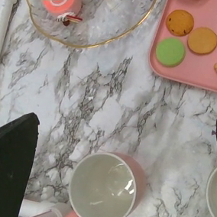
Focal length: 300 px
Is the mugs at (104, 189) nearer to the camera than point (7, 109), or the other way round?
It looks like the mugs at (104, 189) is nearer.

Is point (72, 80) nearer to the camera than point (173, 142), or the other way round?
It looks like point (173, 142) is nearer.

In the actual world, the mugs at (104, 189) is how far from point (173, 142)?
Close to 0.117 metres.

Where along the depth axis is point (98, 91), counting from the camera?
About 0.481 metres from the camera.

